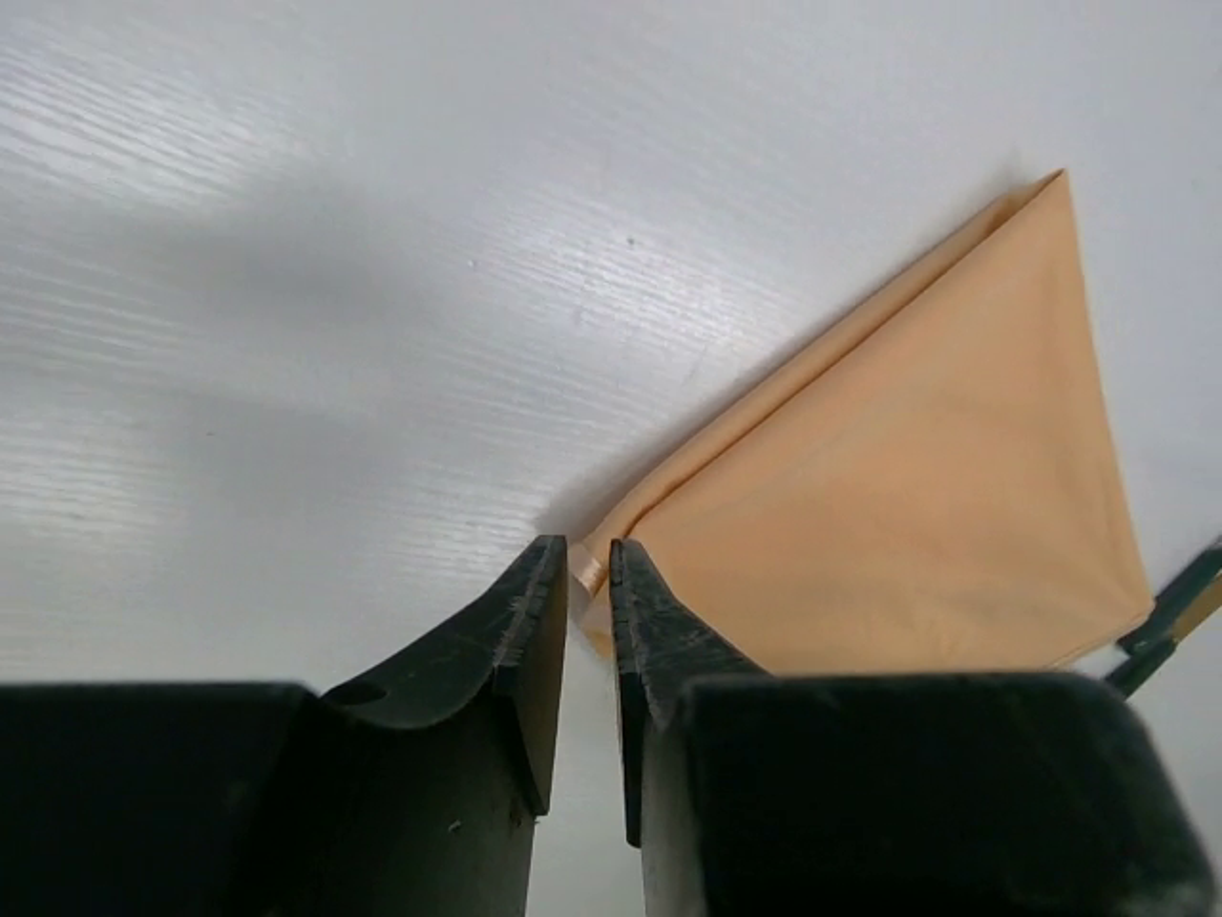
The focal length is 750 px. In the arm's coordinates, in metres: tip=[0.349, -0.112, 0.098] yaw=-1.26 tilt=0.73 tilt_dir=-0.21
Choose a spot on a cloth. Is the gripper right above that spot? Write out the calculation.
Cloth: pixel (902, 507)
Spot straight below the gripper: (478, 449)
Error right in the picture ≈ 0.175 m
Error up in the picture ≈ -0.043 m
Picture right, in the arm's axes = (cos(yaw), sin(yaw)) = (cos(-1.26), sin(-1.26)) = (0.306, -0.952)
Picture up, in the arm's axes = (-sin(yaw), cos(yaw)) = (0.952, 0.306)
Move = error right × picture right + error up × picture up = 0.175 × (0.306, -0.952) + (-0.043) × (0.952, 0.306) = (0.013, -0.180) m
Goal = tip + move = (0.349, -0.112) + (0.013, -0.180) = (0.362, -0.292) m
Length of the move = √(0.013² + (-0.180)²) = 0.180 m
Lined up (within 0.02 m)? 0.180 ≥ 0.02, so no
